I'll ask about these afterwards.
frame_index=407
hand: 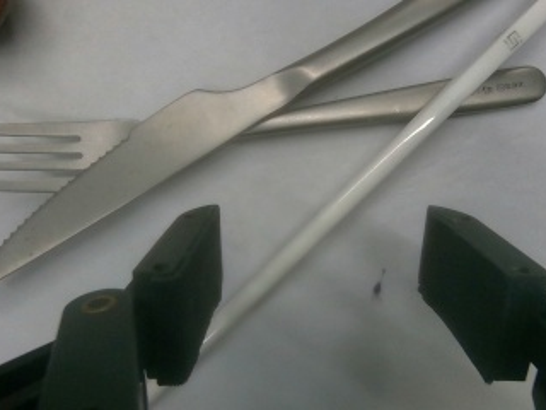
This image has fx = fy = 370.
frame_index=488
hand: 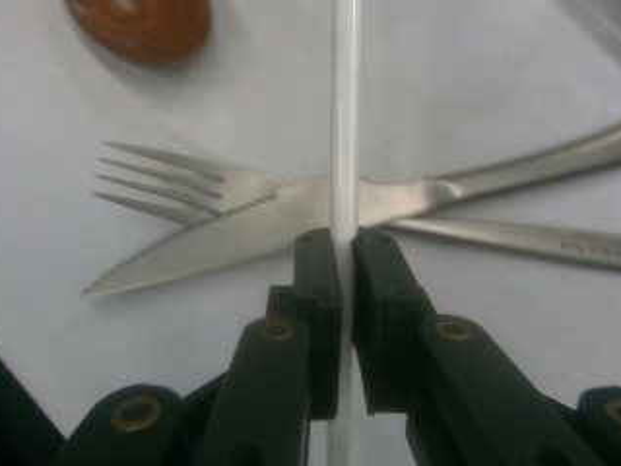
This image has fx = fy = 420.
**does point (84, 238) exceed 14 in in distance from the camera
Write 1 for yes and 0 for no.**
0

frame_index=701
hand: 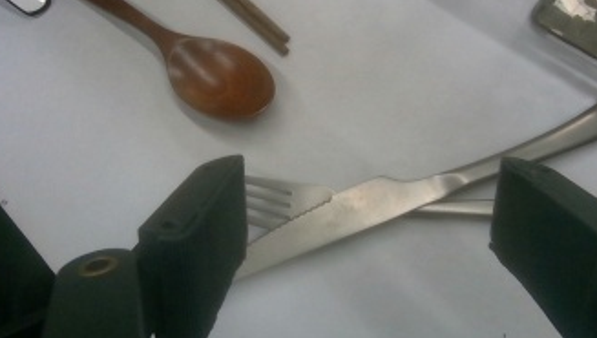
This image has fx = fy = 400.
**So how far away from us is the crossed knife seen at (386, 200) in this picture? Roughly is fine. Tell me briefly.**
7 in from the camera.

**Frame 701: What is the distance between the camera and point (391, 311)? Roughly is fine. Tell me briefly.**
I'd say 7 in.

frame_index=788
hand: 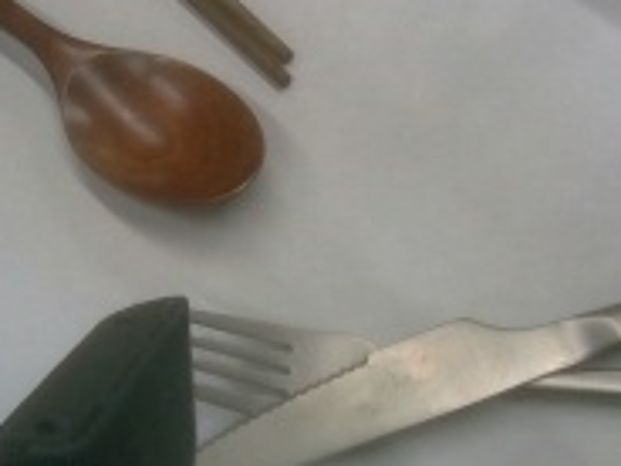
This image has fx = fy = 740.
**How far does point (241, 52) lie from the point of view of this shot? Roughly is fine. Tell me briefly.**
It's 9 in away.

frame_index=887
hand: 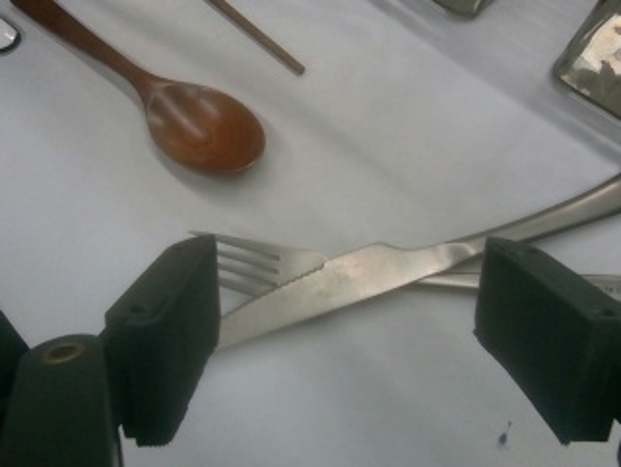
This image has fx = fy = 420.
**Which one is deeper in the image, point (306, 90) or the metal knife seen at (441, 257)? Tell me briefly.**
I think point (306, 90).

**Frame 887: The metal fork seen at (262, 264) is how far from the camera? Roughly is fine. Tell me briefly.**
Its depth is about 7 in.

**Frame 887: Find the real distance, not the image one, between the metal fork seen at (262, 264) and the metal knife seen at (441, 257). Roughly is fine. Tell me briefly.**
They're about 3 in apart.

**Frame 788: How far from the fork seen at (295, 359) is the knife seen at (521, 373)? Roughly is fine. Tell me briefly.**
Just about 2 in.

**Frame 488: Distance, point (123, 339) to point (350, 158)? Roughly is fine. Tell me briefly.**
I get 4 in.

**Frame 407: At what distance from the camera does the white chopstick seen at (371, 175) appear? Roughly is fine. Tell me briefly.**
I'd estimate 5 in.

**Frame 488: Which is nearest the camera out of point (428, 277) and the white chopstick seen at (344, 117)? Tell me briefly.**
The white chopstick seen at (344, 117), I think.

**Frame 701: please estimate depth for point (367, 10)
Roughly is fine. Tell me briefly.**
That's 9 in.

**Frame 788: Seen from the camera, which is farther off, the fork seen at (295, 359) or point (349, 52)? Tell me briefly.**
Point (349, 52) is further away.

